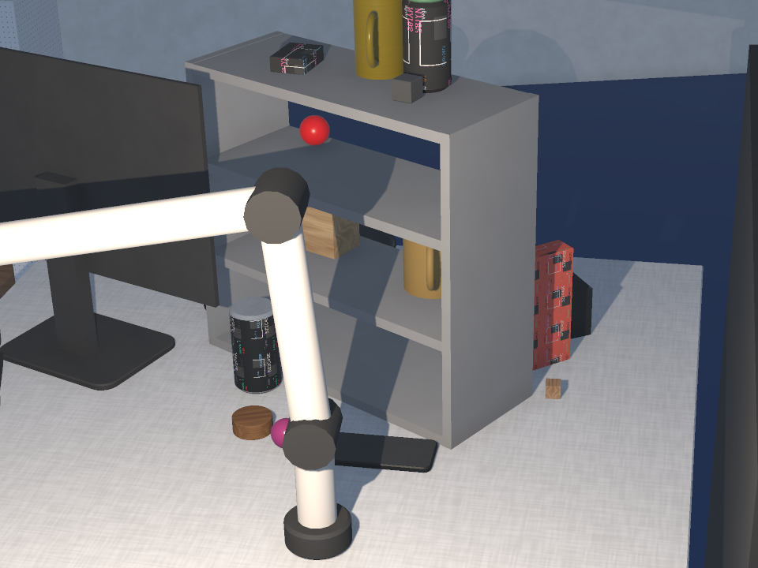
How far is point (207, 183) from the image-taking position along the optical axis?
6.375ft

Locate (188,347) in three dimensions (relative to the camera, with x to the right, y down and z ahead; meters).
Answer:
(-0.281, 0.094, 2.205)

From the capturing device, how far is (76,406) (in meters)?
2.06

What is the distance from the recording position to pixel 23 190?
2.14m

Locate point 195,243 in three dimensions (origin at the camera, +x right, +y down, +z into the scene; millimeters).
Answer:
(-244, -54, 1993)

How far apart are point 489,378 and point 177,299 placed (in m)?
0.61

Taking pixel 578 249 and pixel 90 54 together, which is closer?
pixel 578 249

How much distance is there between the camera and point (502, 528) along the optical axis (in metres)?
1.78

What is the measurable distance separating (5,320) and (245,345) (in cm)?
46.8

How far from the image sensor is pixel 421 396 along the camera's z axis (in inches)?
80.06

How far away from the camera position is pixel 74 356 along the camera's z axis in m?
2.17

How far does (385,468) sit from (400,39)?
550mm

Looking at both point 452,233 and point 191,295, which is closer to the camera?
point 452,233

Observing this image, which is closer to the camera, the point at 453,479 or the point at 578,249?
the point at 453,479

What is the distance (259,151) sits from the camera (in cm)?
210.3

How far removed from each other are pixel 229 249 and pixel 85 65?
34.1cm

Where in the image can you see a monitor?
[95,163]

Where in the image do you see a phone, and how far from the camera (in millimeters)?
[385,452], 1921 millimeters

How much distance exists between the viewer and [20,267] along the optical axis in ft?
10.62
